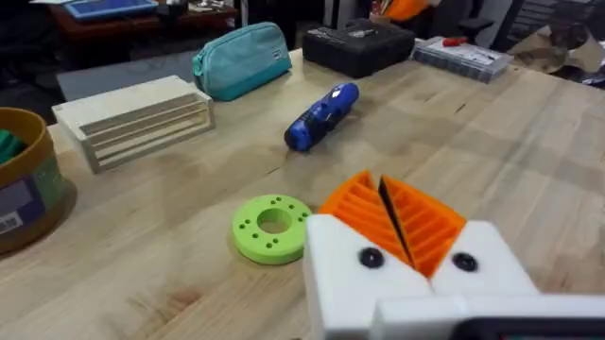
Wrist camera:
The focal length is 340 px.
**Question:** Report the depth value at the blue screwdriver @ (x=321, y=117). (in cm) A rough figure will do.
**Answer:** 52

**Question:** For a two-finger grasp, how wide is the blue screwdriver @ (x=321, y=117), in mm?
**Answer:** 50

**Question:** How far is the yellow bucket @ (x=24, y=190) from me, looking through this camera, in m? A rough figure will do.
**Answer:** 0.32

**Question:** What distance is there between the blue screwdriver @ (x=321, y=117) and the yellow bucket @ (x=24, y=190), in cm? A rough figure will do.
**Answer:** 36

